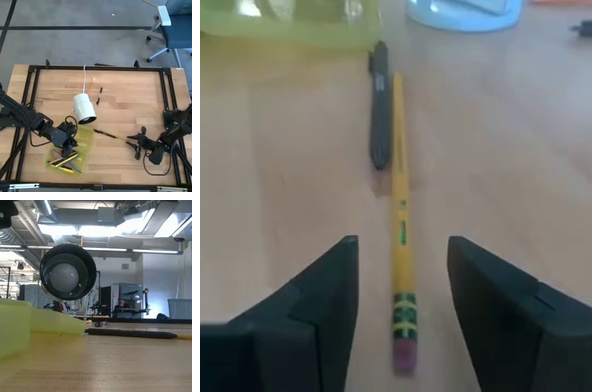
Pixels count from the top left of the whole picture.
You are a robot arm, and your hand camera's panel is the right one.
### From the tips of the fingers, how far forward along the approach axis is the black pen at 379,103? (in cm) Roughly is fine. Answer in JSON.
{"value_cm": 11}

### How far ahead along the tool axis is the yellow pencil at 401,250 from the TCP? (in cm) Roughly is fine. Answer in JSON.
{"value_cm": 2}

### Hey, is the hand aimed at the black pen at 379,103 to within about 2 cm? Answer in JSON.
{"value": false}

